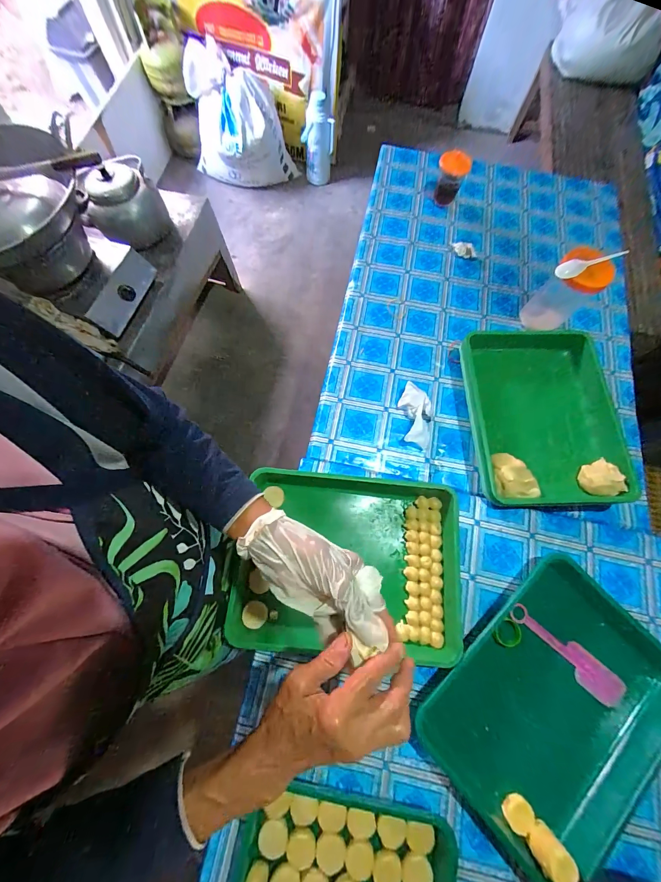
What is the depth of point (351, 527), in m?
0.510
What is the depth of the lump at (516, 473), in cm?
60.1
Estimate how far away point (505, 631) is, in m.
0.507
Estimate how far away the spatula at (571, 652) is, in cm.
52.1
